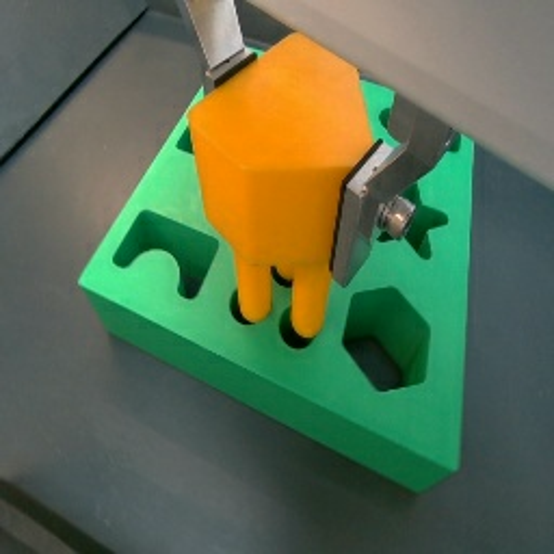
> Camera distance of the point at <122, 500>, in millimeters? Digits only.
202
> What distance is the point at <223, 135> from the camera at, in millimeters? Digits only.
119
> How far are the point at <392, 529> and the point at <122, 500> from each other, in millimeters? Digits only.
162
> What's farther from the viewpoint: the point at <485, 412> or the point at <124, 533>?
point at <485, 412>
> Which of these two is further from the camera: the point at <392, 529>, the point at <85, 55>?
point at <85, 55>
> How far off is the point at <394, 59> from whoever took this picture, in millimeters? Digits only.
65
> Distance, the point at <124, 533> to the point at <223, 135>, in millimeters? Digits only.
181
